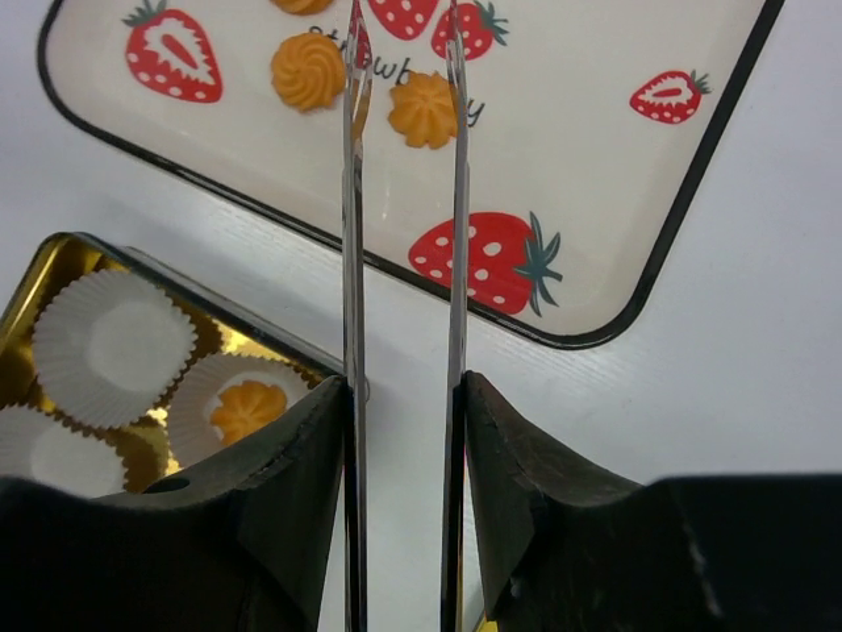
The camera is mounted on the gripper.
From fingertips to the tray at pixel (226, 328), what's the distance (cm)?
Around 16 cm.
In which direction and by how much should the end effector translate sideways to align with the white strawberry-print plate at pixel (603, 99) (cm)?
Right: 11 cm.
Tell me the distance between the camera and the white strawberry-print plate at pixel (603, 99). (Unit: cm)
Around 29 cm.
